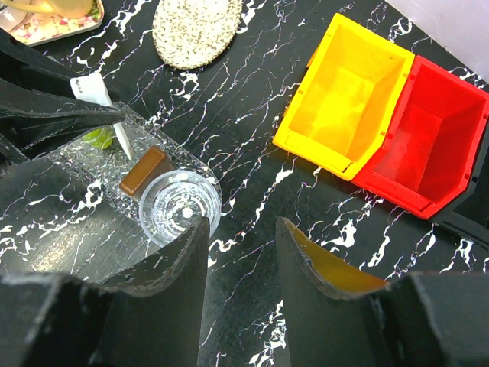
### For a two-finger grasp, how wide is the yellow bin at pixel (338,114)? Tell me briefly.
About 119 mm.

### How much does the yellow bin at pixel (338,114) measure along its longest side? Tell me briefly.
Maybe 185 mm.

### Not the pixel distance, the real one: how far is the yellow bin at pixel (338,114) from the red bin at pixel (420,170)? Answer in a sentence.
My estimate is 150 mm.

